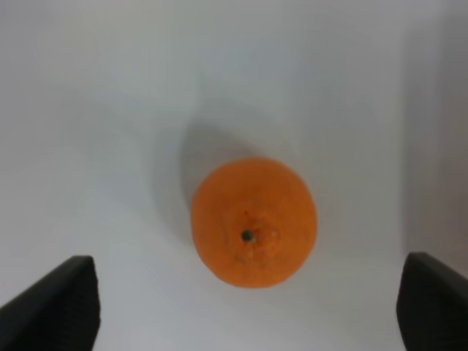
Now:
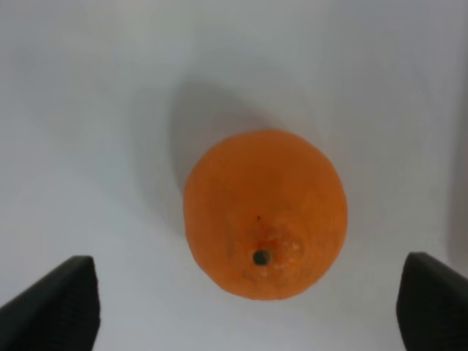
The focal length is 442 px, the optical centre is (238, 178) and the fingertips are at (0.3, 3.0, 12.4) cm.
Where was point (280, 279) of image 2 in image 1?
[263, 259]
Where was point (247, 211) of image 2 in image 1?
[238, 209]
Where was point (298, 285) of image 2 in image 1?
[279, 270]
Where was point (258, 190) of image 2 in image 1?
[246, 195]
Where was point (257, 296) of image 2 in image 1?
[246, 282]
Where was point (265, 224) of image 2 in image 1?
[251, 217]
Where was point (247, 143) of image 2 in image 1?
[239, 165]
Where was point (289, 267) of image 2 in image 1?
[269, 250]
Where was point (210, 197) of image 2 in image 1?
[212, 203]
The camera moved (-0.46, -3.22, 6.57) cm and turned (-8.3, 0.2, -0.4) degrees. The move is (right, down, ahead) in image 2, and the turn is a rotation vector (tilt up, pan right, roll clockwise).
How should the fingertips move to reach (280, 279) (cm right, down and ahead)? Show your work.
In image 1: (263, 259)
Lens distortion: small
With the camera's turn undone = (263, 259) rotated by (8.3, -0.2, 0.4) degrees = (261, 194)
Parallax in y = 194 − 279 = -85 px
Pixels from centre = 194 − 178 = 16 px
Depth = (focal length × move down − pixels from centre × move ahead) / parallax = (442 × (-3.22) − 16 × 6.57) / (-85) = (-1423.24 − 105.12) / (-85) = -1528.36 / (-85) = 18.0 cm
Right of the camera = (x − centre x) × depth / focal length = (280 − 238) × 18.0 / 442 = 1.7 cm
Down from the camera = (y − centre y) × depth / focal length = (279 − 178) × 18.0 / 442 = 4.1 cm
Offset = (right, down, depth) − fingertips = (1.7, 4.1, 18.0) − (0.3, 3.0, 12.4) = (1.4, 1.1, 5.6) cm
If I closed now, would that point be between the fingertips? no
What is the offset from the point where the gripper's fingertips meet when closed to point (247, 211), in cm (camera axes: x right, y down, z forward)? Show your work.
In image 1: (238, 209)
Lens distortion: small
With the camera's turn undone = (238, 209) rotated by (8.3, -0.2, 0.4) degrees = (236, 145)
Parallax in y = 145 − 211 = -66 px
Pixels from centre = 145 − 178 = -33 px
Depth = (focal length × move down − pixels from centre × move ahead) / parallax = (442 × (-3.22) − (-33) × 6.57) / (-66) = (-1423.24 − (-216.81)) / (-66) = -1206.43 / (-66) = 18.3 cm
Right of the camera = (x − centre x) × depth / focal length = (247 − 238) × 18.3 / 442 = 0.4 cm
Down from the camera = (y − centre y) × depth / focal length = (211 − 178) × 18.3 / 442 = 1.4 cm
Offset = (right, down, depth) − fingertips = (0.4, 1.4, 18.3) − (0.3, 3.0, 12.4) = (0.1, -1.6, 5.9) cm
If I closed now, would that point be between the fingertips? no
